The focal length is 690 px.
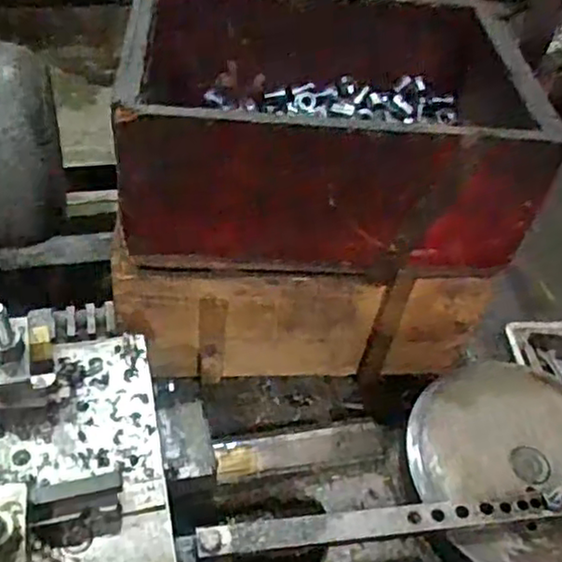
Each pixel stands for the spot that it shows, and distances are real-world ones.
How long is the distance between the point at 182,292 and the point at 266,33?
301 mm

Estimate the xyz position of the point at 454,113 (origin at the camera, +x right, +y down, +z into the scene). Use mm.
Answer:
(180, -174, 719)

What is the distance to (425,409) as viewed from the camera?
556mm

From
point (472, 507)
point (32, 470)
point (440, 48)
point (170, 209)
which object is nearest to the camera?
point (32, 470)

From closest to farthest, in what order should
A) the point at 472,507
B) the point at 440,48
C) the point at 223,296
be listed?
the point at 472,507 < the point at 223,296 < the point at 440,48

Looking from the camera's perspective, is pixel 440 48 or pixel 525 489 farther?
pixel 440 48

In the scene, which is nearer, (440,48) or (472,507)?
(472,507)

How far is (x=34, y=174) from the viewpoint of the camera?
602 millimetres

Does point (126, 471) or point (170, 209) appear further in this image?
point (170, 209)

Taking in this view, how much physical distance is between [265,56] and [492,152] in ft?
1.047

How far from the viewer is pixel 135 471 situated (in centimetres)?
43.8

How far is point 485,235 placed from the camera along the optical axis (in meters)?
0.587

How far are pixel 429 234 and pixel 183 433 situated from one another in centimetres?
26.3

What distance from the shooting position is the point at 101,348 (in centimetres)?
50.1

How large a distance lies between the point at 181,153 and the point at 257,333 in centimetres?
22.5

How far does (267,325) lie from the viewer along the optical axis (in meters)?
0.673

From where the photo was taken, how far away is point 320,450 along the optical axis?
549mm

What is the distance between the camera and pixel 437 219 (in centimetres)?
57.7

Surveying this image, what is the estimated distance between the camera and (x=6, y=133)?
1.904ft

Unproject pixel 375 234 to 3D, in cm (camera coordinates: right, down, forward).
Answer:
(8.0, -4.0, 58.8)

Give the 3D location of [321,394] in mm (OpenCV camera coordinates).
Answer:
(43, 122, 738)

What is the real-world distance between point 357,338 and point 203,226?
216mm

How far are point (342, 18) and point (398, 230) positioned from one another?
27.2 cm
